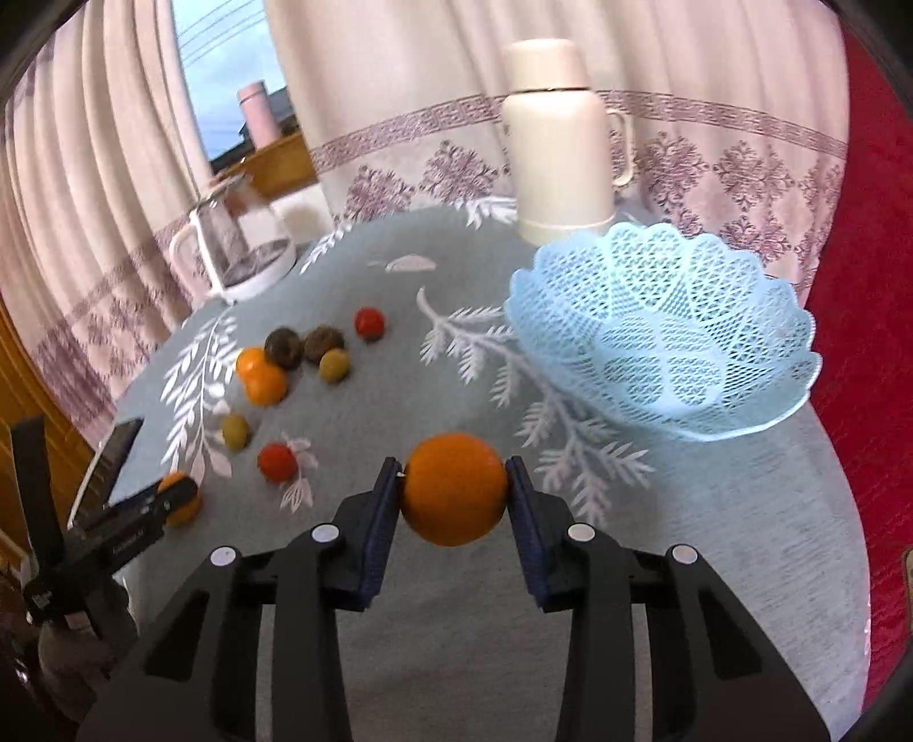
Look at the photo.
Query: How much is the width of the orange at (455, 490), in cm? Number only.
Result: 3.0
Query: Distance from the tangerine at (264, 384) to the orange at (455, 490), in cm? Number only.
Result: 23.4
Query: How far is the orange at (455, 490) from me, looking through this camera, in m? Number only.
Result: 0.094
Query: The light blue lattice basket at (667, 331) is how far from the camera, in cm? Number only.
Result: 23.1
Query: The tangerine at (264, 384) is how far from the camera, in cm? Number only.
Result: 26.4
